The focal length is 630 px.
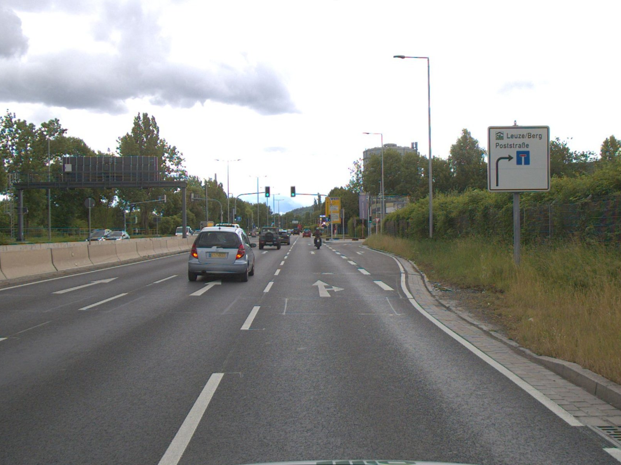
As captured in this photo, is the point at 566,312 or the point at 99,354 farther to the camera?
the point at 566,312

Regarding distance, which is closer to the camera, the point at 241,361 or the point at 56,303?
the point at 241,361

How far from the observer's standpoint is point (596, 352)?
674cm

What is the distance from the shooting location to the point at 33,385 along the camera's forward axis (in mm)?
6204

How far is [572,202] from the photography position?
63.9 feet

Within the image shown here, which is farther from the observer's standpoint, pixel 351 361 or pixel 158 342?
pixel 158 342

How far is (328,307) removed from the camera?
503 inches

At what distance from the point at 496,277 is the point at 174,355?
11411 mm

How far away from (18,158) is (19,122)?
6400 millimetres

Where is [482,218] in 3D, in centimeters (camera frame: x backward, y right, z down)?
(-2848, 789, -59)

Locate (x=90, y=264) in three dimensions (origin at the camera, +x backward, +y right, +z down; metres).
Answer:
(-23.91, -8.28, 1.15)

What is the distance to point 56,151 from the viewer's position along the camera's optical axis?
79581 mm

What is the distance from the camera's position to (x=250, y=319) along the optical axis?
35.9ft

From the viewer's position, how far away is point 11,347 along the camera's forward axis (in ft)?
27.1

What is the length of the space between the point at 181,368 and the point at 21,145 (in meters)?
75.0

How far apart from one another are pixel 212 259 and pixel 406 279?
6.23 m

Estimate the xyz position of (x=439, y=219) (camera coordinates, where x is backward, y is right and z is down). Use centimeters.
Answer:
(-3750, 777, -71)

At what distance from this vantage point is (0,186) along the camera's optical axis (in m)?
55.0

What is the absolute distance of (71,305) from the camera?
12687 mm

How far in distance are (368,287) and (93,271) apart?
10772 mm

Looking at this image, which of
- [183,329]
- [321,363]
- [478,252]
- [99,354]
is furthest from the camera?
[478,252]

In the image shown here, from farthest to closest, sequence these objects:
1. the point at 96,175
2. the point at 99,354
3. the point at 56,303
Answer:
the point at 96,175
the point at 56,303
the point at 99,354

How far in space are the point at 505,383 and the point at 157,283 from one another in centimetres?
1321
